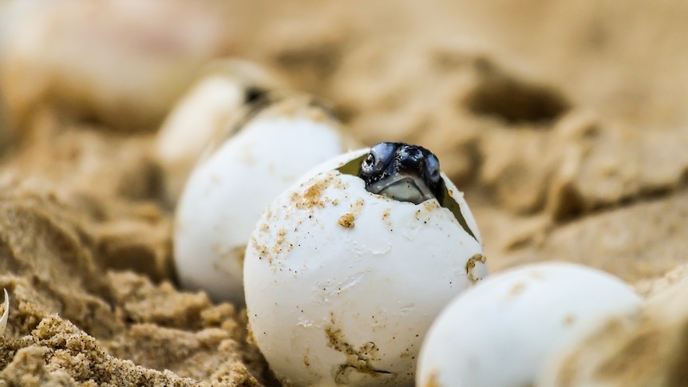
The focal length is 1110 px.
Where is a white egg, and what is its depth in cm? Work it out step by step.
Location: (246, 187)
Endpoints: (180, 283), (310, 96)
Span in pixels = √((310 − 180)² + (283 − 96)²) = 228 px
Real span ≈ 4.1 cm
Distance from the camera = focal length × real span / span in pixels = 1110 × 4.1 / 228 = 20.0 cm
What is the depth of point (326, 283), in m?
0.159
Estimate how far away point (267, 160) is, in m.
0.199
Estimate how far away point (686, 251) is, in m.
0.213
